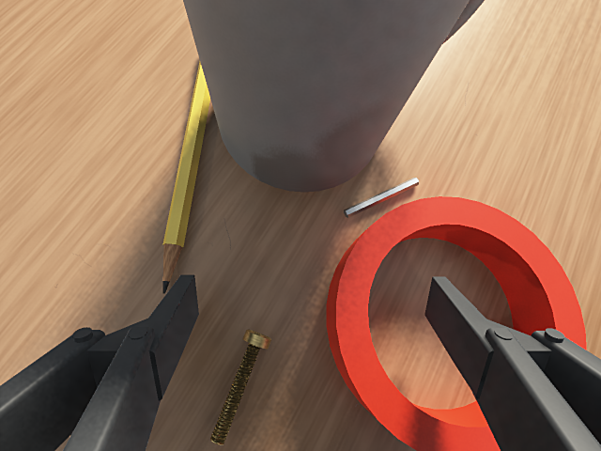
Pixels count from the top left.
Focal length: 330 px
Prompt: how far away is the mug at 315,78 from the camera in this shot
Response: Estimated at 86 mm.

Prompt: how far the bolt at 238,384 from the mug at 315,78
Response: Roughly 114 mm in a straight line.

Prompt: checking depth order, the bolt at 238,384 or the pencil at 185,178 nearer the camera?
Response: The closer one is the bolt.

Prompt: The spot at pixel 245,185 is how far from the camera?
Response: Looks like 161 mm.

Prompt: Would you say the spot at pixel 67,228 sits under 100 mm away from the camera?
Response: No

Prompt: As seen in the photo, which lies farther from the camera: the spot at pixel 238,251 or the spot at pixel 526,102?
Response: That would be the spot at pixel 526,102.

Prompt: what is distance of the spot at pixel 379,201 to the camera
Response: Roughly 161 mm from the viewpoint.

